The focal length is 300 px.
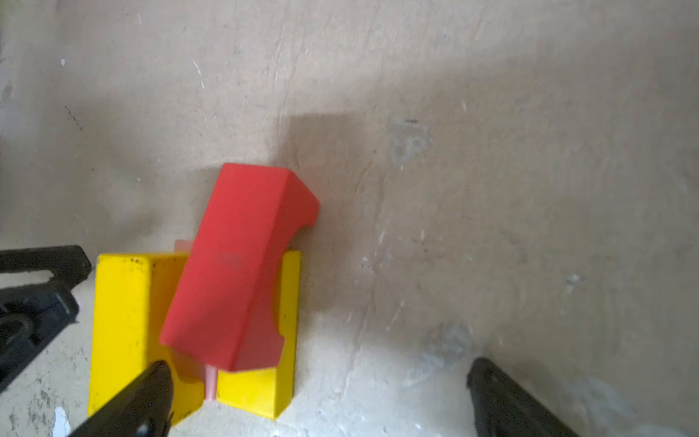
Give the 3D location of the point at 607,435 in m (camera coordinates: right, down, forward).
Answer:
(0.072, 0.057, 0.095)

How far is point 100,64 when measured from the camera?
0.180 m

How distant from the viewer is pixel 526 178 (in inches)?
4.09

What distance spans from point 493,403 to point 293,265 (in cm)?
7.5

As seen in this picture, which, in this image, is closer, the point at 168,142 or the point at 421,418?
the point at 421,418

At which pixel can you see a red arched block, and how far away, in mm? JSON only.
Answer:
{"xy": [235, 265], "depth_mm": 92}

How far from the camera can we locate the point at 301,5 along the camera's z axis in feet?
0.440

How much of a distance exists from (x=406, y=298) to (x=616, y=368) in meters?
0.059

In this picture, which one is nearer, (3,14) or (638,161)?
(638,161)

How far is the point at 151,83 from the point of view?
16.3cm

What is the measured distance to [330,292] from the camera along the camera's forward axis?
0.122 metres

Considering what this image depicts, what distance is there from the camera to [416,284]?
0.369 feet

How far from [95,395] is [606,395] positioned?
0.535 ft

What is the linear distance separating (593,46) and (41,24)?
0.348 meters

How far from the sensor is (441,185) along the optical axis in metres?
0.112

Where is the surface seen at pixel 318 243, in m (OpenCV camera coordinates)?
(-0.014, 0.010, 0.125)

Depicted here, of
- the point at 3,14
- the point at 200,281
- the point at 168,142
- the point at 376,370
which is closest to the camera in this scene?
the point at 200,281

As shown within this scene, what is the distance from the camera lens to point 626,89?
0.097m
